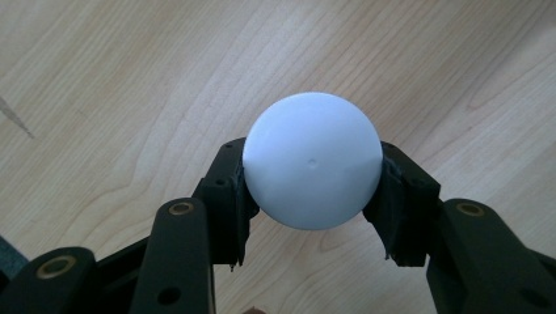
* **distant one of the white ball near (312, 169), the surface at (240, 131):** The surface at (240, 131).
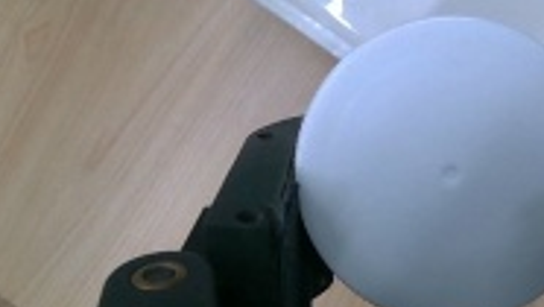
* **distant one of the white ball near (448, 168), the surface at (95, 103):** The surface at (95, 103).
